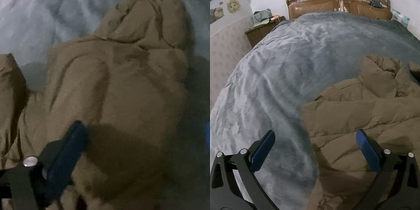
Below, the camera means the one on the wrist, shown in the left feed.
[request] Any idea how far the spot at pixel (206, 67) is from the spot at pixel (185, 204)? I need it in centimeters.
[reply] 17.9 centimeters
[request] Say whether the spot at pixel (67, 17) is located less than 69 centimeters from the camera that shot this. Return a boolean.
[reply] True
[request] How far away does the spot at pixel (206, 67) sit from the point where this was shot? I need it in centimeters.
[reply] 23.8 centimeters
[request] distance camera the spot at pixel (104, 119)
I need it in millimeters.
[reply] 165 millimeters
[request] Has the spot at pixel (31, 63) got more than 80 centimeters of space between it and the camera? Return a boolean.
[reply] False
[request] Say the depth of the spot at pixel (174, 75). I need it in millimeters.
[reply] 178 millimeters
